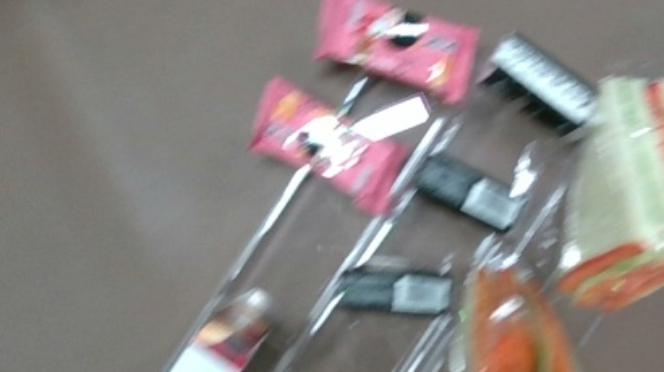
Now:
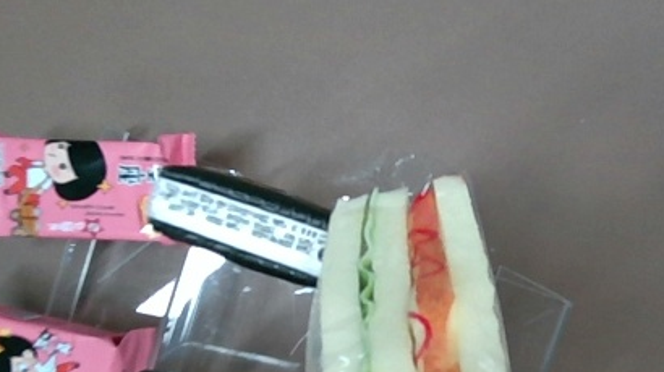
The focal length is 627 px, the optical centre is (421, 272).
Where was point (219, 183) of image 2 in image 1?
[537, 51]
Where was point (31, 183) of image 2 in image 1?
[371, 31]
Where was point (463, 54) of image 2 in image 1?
[637, 33]
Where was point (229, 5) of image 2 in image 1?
out of view
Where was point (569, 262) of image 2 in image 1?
out of view
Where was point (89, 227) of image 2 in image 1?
[400, 67]
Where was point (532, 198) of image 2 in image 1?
hidden
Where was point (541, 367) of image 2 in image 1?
hidden
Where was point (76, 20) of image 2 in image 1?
out of view
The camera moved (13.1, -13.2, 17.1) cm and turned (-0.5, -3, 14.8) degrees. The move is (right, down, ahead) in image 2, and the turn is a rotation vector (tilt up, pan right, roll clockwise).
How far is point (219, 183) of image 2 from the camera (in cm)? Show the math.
In image 1: (537, 51)
Lens distortion: small
With the camera's turn undone = (537, 51) rotated by (0.5, 3, -14.8) degrees = (509, 16)
Parallax in x = 509 − 219 = 290 px
Pixels from centre = 509 − 421 = 88 px
Depth = (focal length × move right − pixels from centre × move ahead) ÷ parallax = (627 × 13.1 − 88 × 17.1) ÷ 290 = (8213.7 − 1504.8) ÷ 290 = 6708.9 ÷ 290 = 23.1 cm
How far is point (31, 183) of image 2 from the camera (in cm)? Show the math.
In image 1: (371, 31)
Lens distortion: small
With the camera's turn undone = (371, 31) rotated by (0.5, 3, -14.8) degrees = (343, 43)
Parallax in x = 343 − 31 = 312 px
Pixels from centre = 343 − 421 = -78 px
Depth = (focal length × move right − pixels from centre × move ahead) ÷ parallax = (627 × 13.1 − (-78) × 17.1) ÷ 312 = (8213.7 − (-1333.8)) ÷ 312 = 9547.5 ÷ 312 = 30.6 cm
